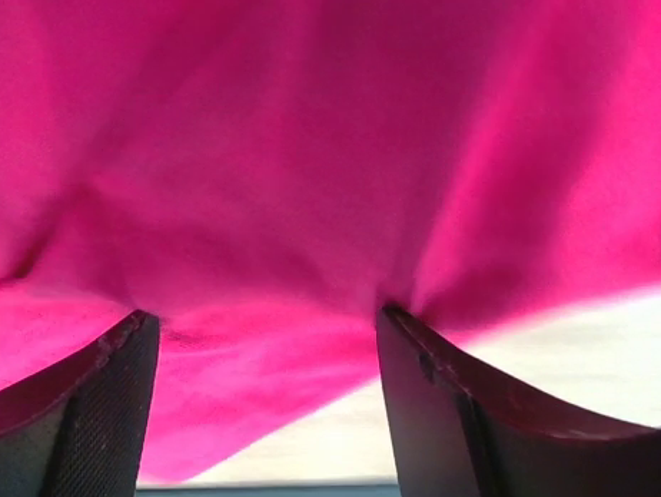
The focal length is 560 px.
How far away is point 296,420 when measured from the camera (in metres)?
0.201

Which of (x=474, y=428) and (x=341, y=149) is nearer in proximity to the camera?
(x=474, y=428)

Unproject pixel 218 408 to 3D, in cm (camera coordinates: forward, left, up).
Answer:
(18.4, 3.7, -5.3)

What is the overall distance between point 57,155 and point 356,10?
2.44 inches

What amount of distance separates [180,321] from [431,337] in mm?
63

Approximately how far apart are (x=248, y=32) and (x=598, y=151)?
0.074 metres

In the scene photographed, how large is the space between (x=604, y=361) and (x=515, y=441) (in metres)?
0.136

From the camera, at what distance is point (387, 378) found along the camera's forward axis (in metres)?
0.141

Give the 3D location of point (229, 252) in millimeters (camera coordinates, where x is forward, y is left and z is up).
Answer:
(127, 23, -1)

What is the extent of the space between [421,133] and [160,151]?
1.96 inches

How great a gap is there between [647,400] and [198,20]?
8.29 inches

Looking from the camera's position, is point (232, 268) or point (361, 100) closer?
point (361, 100)

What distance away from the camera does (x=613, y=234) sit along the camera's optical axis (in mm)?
132

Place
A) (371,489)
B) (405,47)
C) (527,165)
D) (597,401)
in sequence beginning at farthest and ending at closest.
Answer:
1. (371,489)
2. (597,401)
3. (527,165)
4. (405,47)

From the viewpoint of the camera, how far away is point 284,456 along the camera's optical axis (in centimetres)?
24.9

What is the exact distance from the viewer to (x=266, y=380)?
171 mm

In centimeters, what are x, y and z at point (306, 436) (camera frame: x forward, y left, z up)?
(22.9, 1.0, -7.7)

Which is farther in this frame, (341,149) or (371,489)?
(371,489)

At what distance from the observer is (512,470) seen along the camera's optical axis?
69 mm

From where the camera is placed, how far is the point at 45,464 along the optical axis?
0.071 m

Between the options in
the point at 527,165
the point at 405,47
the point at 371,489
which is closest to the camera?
the point at 405,47

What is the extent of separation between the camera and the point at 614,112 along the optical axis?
11.1cm

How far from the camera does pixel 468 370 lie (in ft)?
0.327
